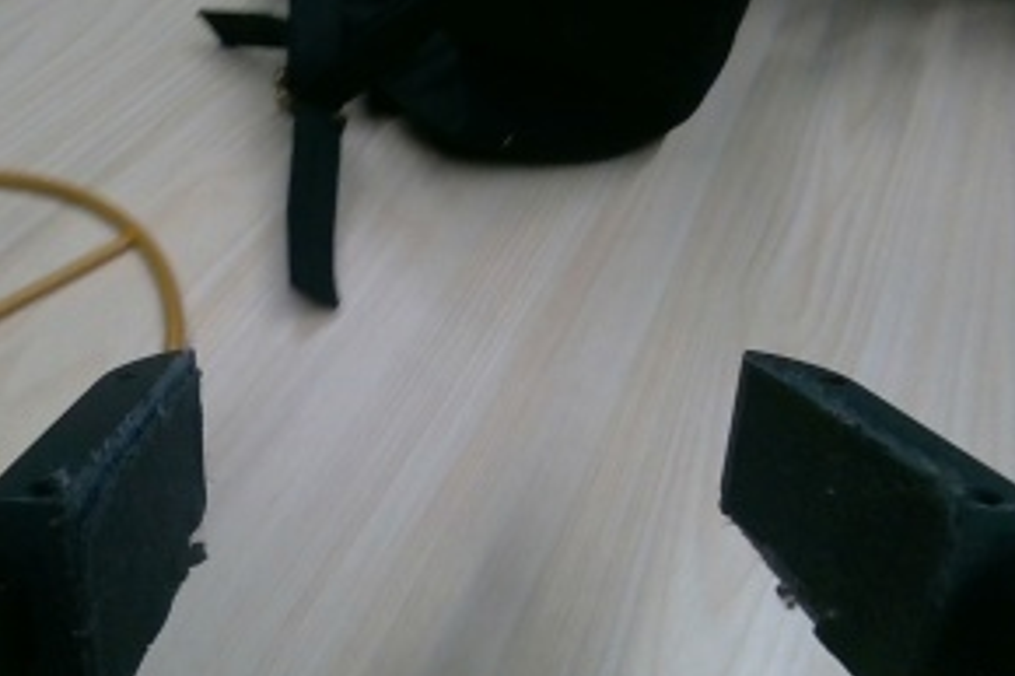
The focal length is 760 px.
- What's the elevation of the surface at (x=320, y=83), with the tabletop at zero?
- It's 1.1 inches up.
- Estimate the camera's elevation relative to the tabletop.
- The camera is at 6.8 inches.
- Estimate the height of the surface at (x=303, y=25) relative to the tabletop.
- It's 1.5 inches up.
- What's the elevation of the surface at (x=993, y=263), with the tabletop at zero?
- Its height is 0.0 inches.
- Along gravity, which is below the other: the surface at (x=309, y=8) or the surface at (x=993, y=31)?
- It's the surface at (x=993, y=31).
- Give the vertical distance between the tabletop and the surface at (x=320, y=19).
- It's 1.6 inches up.
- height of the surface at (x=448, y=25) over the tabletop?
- It's 2.1 inches up.
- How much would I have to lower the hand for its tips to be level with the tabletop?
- The drop is 3.1 inches.
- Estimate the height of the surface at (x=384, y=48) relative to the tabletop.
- It's 1.7 inches up.
